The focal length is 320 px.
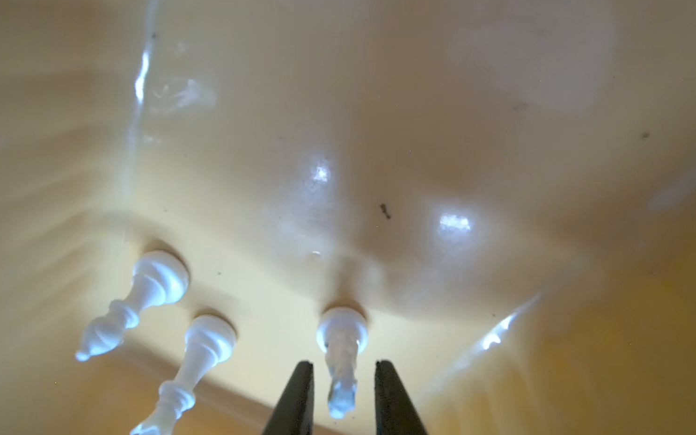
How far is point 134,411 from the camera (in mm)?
145

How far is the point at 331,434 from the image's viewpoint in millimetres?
160

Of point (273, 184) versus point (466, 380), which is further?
point (466, 380)

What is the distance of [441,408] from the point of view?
0.13 m

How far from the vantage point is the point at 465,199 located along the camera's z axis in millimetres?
86

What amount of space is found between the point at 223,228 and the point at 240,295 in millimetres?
28

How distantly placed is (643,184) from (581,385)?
0.174ft

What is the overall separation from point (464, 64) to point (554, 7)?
1.9cm

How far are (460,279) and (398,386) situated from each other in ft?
0.12

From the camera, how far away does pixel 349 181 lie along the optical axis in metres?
0.09

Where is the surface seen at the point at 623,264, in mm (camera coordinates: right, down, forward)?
(74, 12, 87)

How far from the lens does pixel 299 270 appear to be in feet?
0.35

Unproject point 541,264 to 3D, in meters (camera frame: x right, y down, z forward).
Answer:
(0.057, 0.013, 0.095)

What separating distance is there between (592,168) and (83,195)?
0.14 m

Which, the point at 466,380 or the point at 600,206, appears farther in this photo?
the point at 466,380

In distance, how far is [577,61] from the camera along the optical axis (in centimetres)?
6.7

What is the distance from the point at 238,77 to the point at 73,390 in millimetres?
142

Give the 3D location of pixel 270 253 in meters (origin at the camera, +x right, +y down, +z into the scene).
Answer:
(-0.026, 0.011, 0.106)

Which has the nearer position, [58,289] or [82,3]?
[82,3]

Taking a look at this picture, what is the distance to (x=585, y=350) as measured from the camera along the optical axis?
0.09 m

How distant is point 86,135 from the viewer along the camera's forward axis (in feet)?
0.28
